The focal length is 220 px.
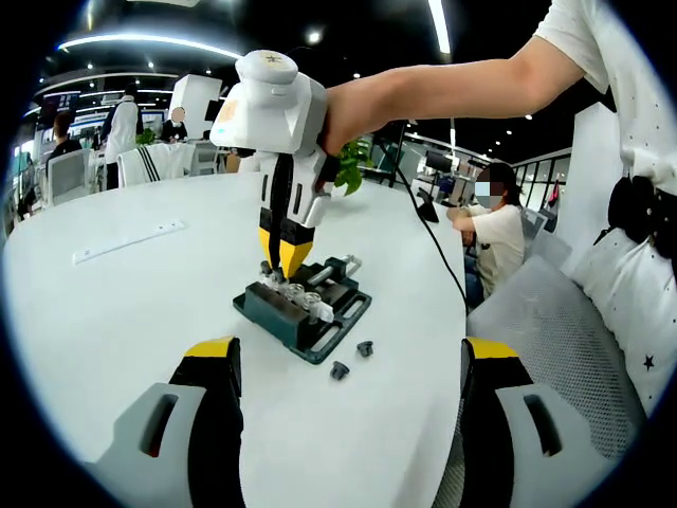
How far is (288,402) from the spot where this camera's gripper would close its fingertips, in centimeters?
10.8

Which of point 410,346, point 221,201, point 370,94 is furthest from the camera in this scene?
point 221,201

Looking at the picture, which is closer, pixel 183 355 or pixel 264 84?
pixel 264 84

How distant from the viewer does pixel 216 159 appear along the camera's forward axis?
271.8 cm

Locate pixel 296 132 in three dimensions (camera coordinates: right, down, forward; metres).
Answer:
(-0.035, -0.080, 0.139)

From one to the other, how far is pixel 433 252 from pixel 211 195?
29.43 inches

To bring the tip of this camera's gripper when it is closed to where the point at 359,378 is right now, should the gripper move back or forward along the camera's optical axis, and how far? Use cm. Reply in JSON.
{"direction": "forward", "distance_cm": 8.8}

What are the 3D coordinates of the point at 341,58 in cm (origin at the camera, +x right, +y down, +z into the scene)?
(-10.1, -366.8, 322.1)

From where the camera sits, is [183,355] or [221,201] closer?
[183,355]

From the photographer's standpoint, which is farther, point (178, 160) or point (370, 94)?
point (178, 160)

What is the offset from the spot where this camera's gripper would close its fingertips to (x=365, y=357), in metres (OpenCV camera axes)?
(0.018, 0.066, 0.117)

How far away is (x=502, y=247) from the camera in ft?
3.010

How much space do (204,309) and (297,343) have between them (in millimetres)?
130

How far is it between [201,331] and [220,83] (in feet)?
22.519

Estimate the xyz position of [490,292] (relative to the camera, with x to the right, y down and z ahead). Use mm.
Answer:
(754, 238, 982)

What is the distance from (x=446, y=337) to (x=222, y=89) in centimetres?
694.7

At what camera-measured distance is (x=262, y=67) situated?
0.303 feet

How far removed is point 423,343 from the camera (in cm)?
26.8

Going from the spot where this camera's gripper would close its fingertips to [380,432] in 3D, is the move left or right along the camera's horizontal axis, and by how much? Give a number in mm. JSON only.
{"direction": "right", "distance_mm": 27}

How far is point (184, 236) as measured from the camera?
375 mm

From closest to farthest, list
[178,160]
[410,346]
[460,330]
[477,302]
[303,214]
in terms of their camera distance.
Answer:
1. [303,214]
2. [410,346]
3. [460,330]
4. [178,160]
5. [477,302]

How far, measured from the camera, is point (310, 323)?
0.227 m

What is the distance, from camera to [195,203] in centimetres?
56.0

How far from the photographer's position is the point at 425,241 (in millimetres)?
684

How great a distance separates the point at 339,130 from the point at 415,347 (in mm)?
261

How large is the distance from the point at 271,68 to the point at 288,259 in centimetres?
16.6

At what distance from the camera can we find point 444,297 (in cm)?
38.9
